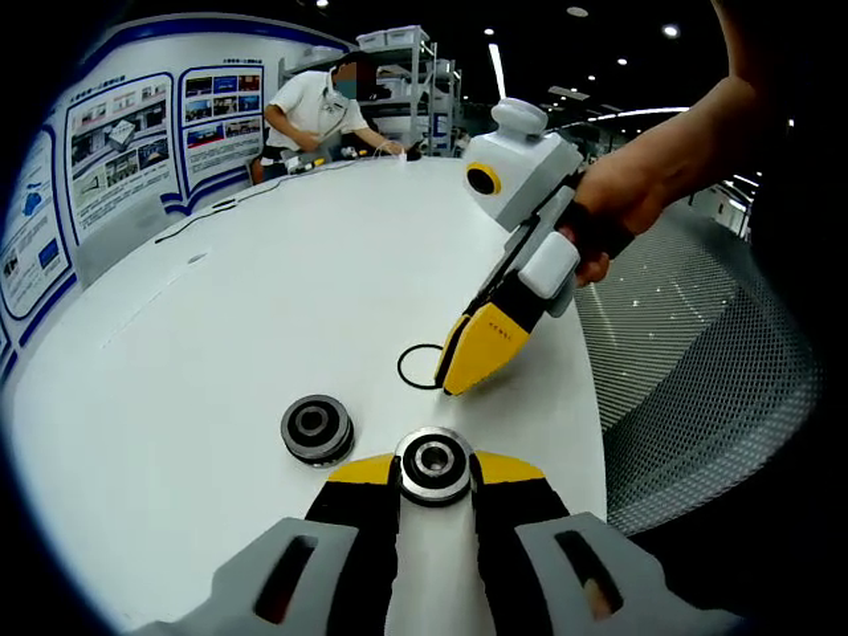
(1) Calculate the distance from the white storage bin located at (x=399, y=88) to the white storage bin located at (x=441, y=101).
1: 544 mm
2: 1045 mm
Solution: 2
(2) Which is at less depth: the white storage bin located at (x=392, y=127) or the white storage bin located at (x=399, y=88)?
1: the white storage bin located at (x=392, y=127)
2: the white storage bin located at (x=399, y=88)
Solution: 2
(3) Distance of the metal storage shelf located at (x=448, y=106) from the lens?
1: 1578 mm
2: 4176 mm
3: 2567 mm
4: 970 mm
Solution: 3
